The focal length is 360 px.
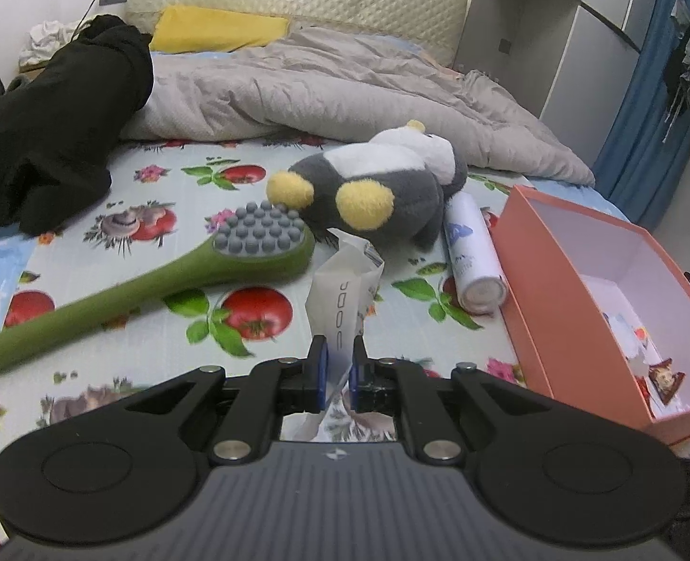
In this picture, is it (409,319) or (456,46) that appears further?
(456,46)

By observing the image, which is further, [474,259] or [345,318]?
[474,259]

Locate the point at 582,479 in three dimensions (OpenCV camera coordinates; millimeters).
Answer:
(42, 36, 45)

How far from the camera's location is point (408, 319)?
37.7 cm

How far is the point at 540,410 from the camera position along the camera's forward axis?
0.240 ft

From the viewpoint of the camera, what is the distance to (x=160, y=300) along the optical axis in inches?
12.75

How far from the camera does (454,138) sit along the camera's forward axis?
0.66 meters

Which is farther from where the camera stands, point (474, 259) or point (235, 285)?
point (474, 259)

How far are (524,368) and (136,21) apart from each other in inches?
80.80

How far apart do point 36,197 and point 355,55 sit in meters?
0.91

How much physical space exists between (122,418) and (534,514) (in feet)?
0.27

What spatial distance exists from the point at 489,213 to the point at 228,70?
0.63m

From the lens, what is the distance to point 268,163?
0.55m

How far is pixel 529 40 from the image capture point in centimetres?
158.2

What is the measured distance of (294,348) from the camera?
32.1 cm

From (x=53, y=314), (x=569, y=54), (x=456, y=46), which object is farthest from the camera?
(x=456, y=46)

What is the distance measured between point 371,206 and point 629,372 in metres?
0.27

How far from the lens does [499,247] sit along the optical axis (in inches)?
17.45

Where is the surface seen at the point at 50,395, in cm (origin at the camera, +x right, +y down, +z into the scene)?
(-25.0, 10.4, 21.3)

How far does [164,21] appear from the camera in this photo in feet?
3.81

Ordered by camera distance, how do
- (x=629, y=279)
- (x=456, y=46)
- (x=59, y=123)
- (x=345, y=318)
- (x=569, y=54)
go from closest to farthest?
1. (x=345, y=318)
2. (x=59, y=123)
3. (x=629, y=279)
4. (x=569, y=54)
5. (x=456, y=46)

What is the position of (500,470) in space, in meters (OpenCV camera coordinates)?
(0.028, 0.034, 0.052)

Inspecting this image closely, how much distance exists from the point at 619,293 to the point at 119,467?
0.69 metres
